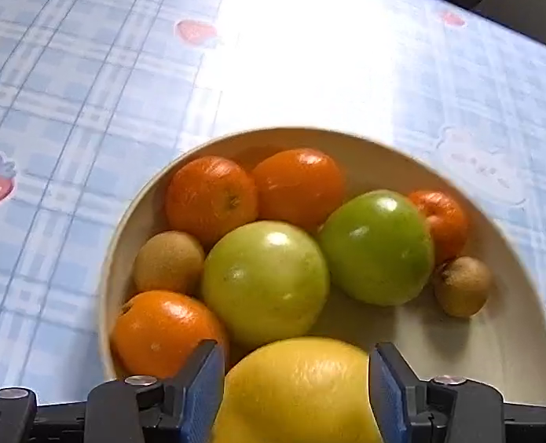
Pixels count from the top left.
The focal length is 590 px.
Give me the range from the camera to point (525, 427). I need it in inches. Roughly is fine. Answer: 3 in
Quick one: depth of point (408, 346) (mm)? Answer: 230 mm
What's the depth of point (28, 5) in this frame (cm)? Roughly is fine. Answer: 29 cm
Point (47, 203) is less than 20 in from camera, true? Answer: yes
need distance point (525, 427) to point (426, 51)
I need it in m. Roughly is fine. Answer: 0.33 m
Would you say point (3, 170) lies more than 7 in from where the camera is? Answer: yes
